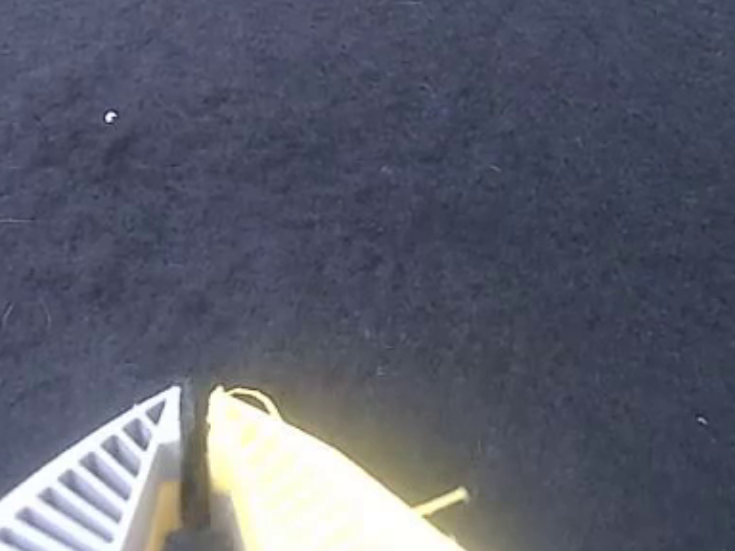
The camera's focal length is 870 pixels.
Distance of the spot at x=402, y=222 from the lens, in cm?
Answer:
22.4 cm
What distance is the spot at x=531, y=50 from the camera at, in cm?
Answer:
25.2 cm
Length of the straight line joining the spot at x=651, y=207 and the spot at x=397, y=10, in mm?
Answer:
94 mm
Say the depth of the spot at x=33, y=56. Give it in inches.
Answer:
10.0 in
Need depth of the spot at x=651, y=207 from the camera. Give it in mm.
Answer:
227 mm
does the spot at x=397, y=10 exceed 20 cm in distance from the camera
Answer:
Yes
